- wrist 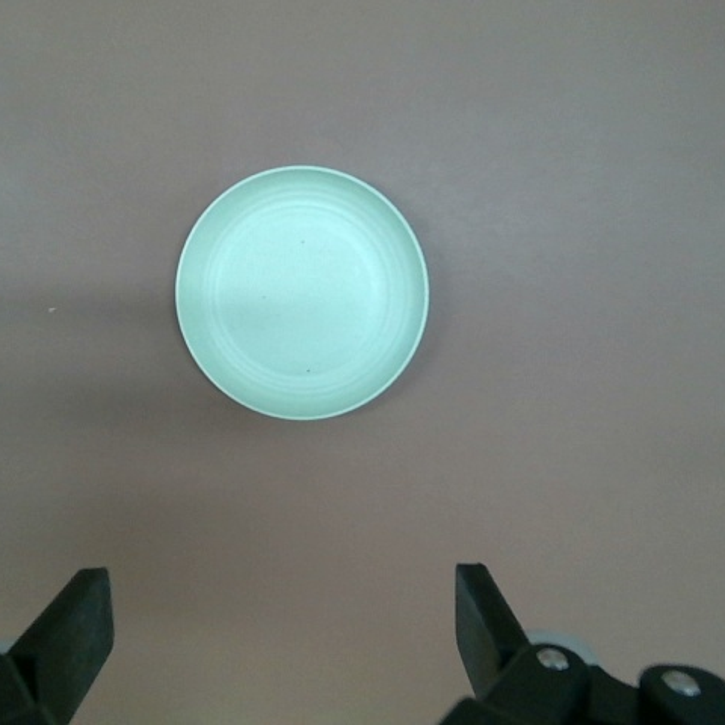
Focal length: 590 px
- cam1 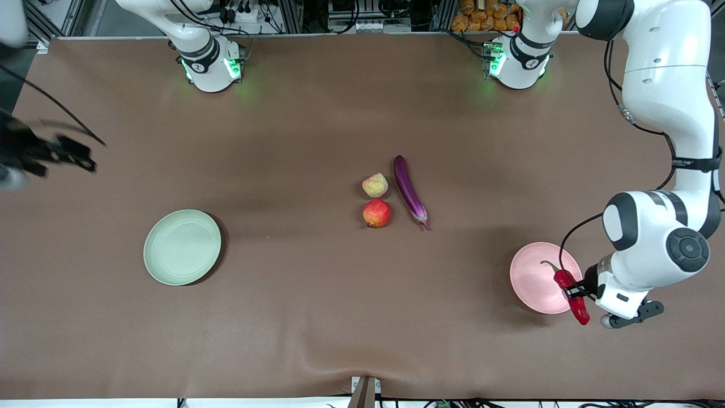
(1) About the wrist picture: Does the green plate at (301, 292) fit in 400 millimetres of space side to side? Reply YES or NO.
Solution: YES.
